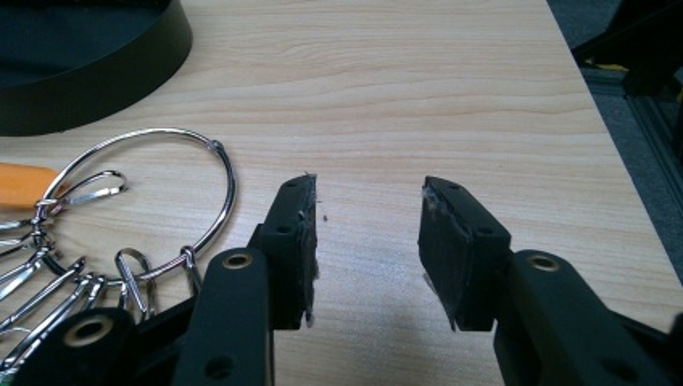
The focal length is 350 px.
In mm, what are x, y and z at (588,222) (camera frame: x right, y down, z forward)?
(101, 12, 141)

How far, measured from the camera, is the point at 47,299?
13.3 centimetres

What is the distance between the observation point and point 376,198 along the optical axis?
153 millimetres

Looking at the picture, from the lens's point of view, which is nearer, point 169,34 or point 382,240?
point 382,240

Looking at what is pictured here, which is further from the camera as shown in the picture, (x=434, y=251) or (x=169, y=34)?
(x=169, y=34)

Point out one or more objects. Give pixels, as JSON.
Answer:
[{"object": "key ring", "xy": [157, 200]}]

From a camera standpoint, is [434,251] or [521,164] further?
[521,164]

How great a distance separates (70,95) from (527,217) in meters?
0.228

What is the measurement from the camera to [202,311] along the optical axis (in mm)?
58

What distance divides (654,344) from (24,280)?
0.634 ft

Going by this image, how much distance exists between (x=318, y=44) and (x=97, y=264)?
7.00 inches

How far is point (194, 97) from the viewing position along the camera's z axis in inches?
8.03

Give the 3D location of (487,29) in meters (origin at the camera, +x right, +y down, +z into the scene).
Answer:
(0.098, -0.110, 0.231)

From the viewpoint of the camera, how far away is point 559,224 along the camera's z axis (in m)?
0.142

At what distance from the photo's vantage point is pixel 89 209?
0.159 meters

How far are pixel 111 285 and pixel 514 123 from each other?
0.641 ft

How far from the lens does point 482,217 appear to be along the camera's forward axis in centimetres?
8.0

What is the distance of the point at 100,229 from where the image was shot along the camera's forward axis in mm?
152
